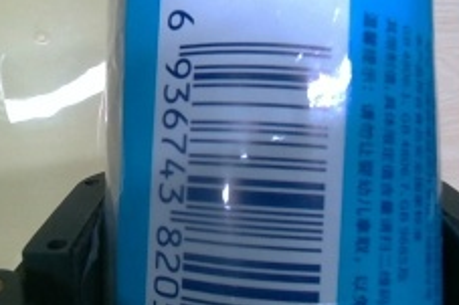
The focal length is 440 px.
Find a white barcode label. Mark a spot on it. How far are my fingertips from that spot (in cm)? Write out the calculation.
Where the fingertips would meet: at (252, 201), depth ≈ 11.4 cm
White barcode label: at (253, 65), depth ≈ 5.9 cm
Ahead = object depth - fingertip depth = 5.9 - 11.4 = -5.5 cm
Right of the fingertips ≈ -0.4 cm
Down from the fingertips ≈ -2.2 cm
Straight-line distance = √(ahead² + right² + down²) = √((-5.5)² + (-0.4)² + (-2.2)²) = 5.9 cm
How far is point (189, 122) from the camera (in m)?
0.061
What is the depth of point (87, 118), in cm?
32.9
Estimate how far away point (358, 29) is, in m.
0.060
